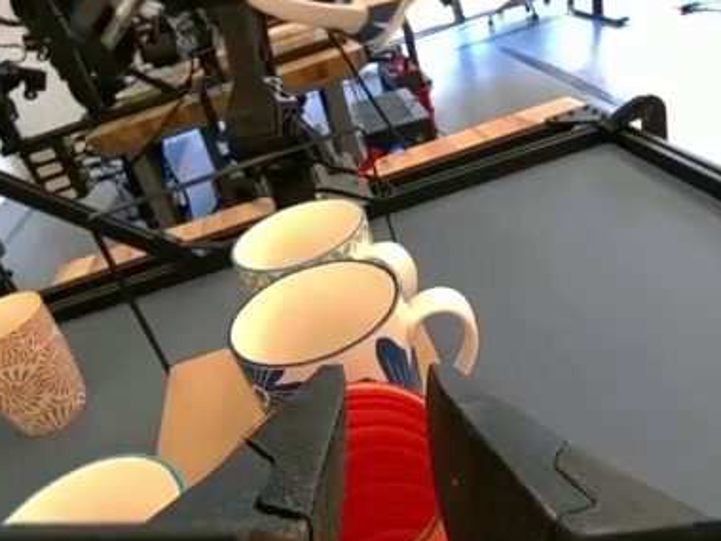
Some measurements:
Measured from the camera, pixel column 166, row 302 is 688 mm away.
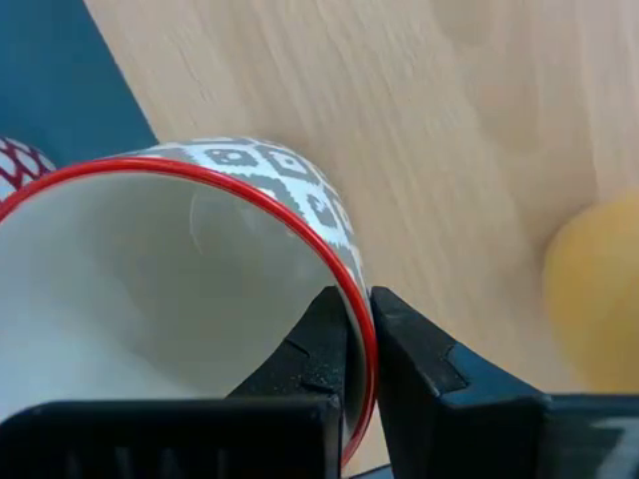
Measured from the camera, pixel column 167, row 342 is 135 mm away.
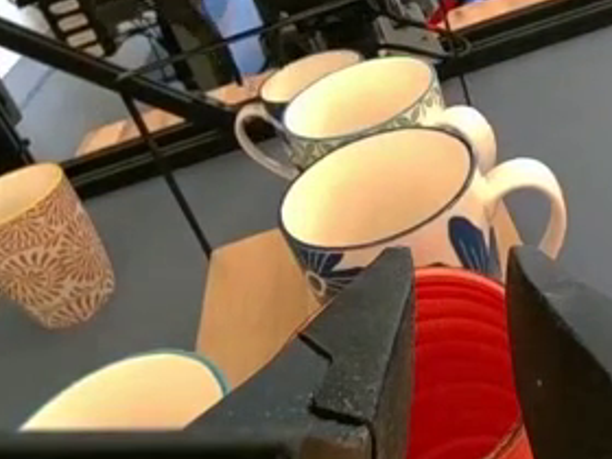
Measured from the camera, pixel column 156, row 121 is 813 mm away.
